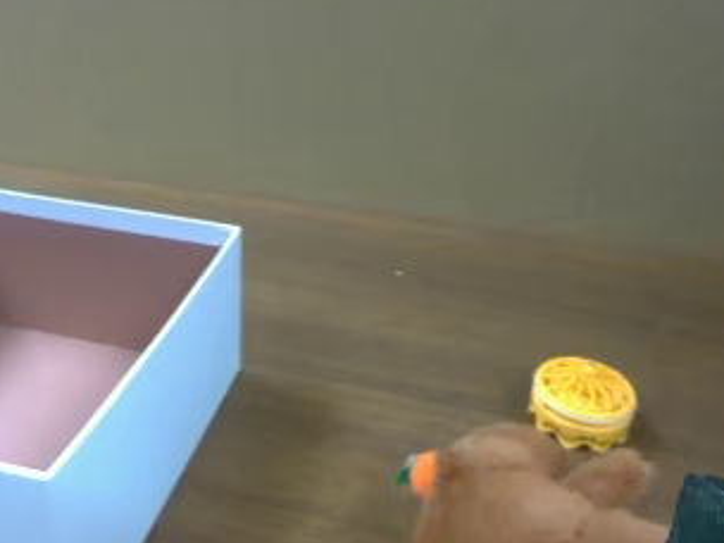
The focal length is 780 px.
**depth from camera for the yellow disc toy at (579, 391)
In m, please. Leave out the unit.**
0.394

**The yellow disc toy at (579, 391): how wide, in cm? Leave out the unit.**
4.8

